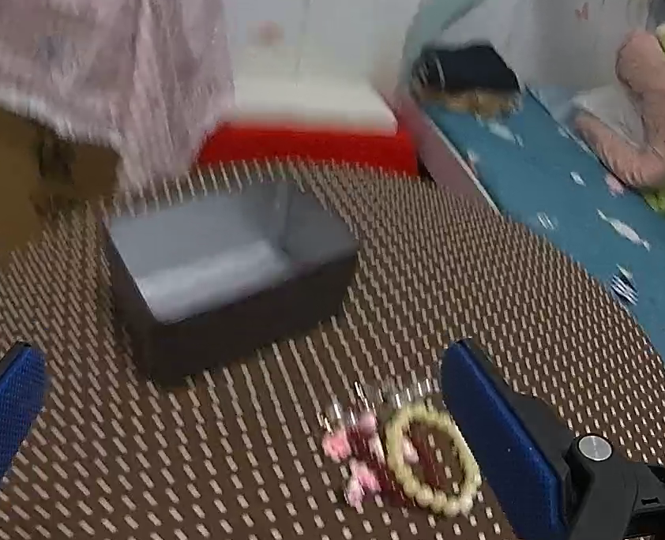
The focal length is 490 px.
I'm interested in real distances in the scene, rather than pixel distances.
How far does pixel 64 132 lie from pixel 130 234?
0.612m

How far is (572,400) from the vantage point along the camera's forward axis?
331mm

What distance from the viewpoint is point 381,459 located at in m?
0.268

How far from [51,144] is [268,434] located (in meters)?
0.877

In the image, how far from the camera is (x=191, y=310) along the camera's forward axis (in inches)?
9.77

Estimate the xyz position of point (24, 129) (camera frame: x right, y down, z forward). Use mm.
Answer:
(-628, -282, 833)

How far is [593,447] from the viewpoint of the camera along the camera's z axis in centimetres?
7.5

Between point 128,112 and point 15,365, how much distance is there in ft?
2.586

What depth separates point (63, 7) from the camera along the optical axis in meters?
0.665

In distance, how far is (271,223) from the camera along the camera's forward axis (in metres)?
0.382

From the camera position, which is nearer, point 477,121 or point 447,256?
point 447,256

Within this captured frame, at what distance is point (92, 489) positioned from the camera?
0.728ft

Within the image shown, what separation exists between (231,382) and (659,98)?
5.099 feet

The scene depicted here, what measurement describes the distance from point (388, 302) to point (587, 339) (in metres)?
0.184

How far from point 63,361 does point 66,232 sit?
0.137 metres

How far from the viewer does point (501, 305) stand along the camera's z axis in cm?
39.8

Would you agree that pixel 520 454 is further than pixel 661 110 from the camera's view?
No

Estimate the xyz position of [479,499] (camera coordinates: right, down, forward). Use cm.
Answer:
(9.2, 13.8, 26.4)

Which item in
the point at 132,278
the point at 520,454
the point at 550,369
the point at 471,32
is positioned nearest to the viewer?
the point at 520,454

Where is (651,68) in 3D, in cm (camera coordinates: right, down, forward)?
(107.2, -59.4, 124.8)

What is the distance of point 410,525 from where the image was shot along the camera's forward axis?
0.812 ft

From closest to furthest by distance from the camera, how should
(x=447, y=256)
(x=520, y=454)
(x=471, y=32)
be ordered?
(x=520, y=454) < (x=447, y=256) < (x=471, y=32)

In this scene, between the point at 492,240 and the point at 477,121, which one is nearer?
the point at 492,240
